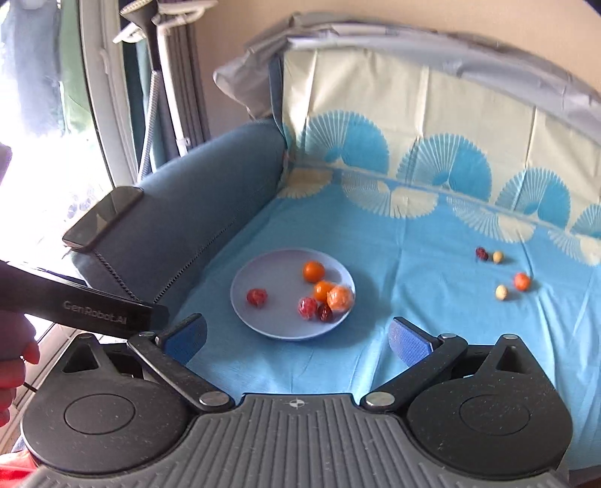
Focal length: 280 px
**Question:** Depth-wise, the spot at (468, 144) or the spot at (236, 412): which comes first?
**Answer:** The spot at (236, 412).

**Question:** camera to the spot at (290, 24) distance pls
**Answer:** About 0.612 m.

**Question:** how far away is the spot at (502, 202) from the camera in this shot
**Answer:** About 0.612 m.

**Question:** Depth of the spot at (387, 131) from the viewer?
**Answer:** About 0.657 m.

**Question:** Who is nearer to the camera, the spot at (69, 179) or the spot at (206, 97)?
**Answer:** The spot at (206, 97).

